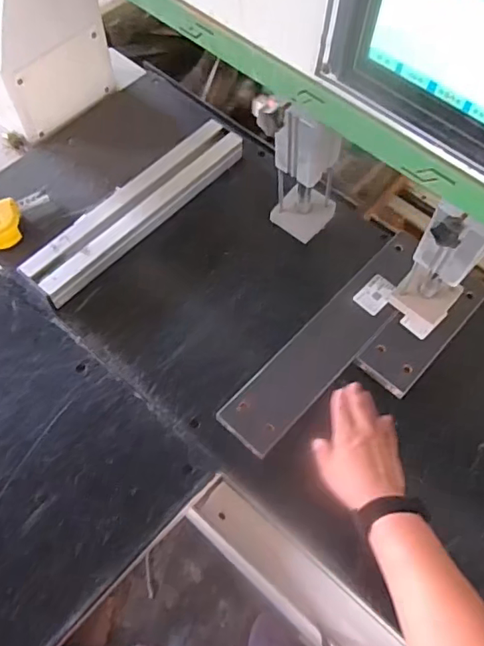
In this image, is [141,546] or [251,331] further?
[251,331]

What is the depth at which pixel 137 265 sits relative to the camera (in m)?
0.796

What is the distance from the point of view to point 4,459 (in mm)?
637

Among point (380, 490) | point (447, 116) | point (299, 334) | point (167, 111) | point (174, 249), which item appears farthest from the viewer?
point (167, 111)

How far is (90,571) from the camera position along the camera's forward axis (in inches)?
22.59

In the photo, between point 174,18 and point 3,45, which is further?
point 3,45

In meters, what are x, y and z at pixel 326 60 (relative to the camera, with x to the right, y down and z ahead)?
(0.076, -0.234, 0.486)

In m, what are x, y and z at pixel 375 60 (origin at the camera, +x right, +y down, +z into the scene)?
(0.110, -0.215, 0.446)

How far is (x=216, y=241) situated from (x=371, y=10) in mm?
428

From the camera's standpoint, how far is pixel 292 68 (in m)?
0.522

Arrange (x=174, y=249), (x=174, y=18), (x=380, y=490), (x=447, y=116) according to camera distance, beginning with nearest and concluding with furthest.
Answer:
(x=447, y=116)
(x=380, y=490)
(x=174, y=18)
(x=174, y=249)

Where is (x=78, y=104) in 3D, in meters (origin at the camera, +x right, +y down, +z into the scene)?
(-0.290, -0.375, 0.924)

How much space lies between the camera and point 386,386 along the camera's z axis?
0.693m

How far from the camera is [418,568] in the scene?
43.3 cm

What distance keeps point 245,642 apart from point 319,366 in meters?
0.926

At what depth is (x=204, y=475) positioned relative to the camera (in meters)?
0.634

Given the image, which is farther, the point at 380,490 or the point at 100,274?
the point at 100,274

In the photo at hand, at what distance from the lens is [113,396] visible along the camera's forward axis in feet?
2.236

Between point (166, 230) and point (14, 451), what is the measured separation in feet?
1.311

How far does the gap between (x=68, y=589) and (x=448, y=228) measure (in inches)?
22.21

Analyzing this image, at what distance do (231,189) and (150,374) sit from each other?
1.135 feet

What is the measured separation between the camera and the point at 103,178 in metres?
0.901

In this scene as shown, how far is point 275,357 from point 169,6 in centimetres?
42.9
